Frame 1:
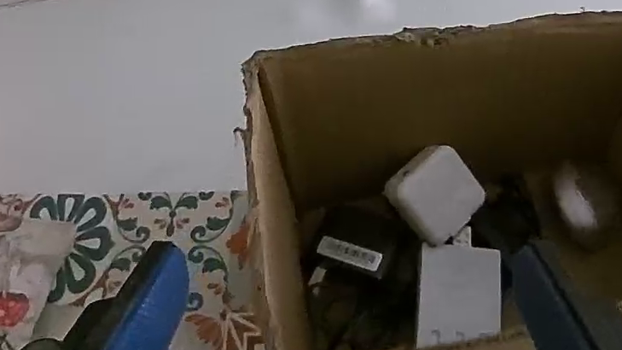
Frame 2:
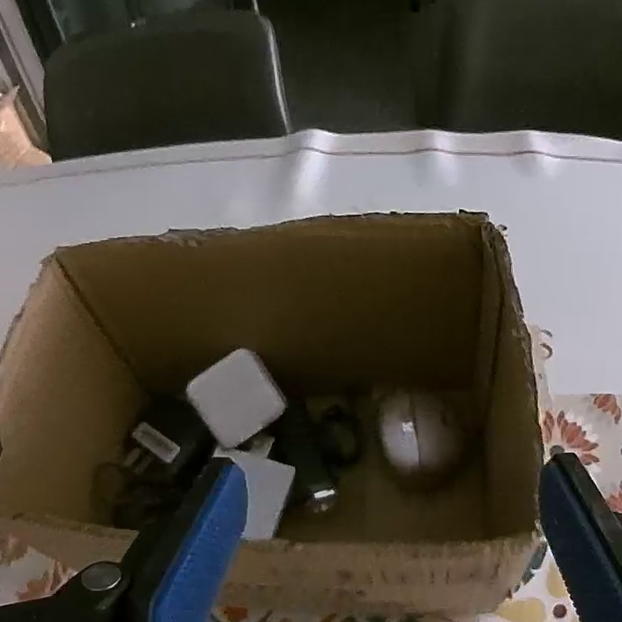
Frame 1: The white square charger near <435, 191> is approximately 4.7 cm in width.
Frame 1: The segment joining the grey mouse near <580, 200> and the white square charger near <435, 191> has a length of 10.4 cm.
